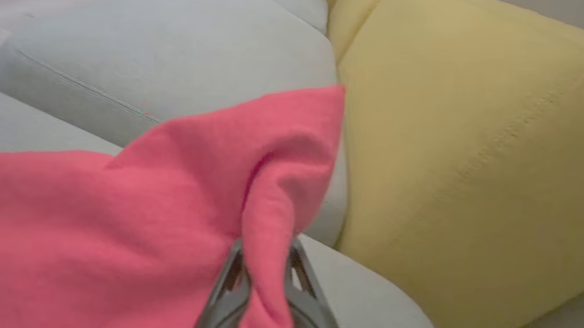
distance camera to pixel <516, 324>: 53.9 cm.
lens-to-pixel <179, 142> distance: 12.0 cm.
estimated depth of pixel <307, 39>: 115.8 cm.
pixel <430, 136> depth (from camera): 52.1 cm.
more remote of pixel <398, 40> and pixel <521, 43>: Pixel <398, 40>.
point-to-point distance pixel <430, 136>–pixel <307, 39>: 73.5 cm.
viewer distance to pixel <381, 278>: 42.9 cm.
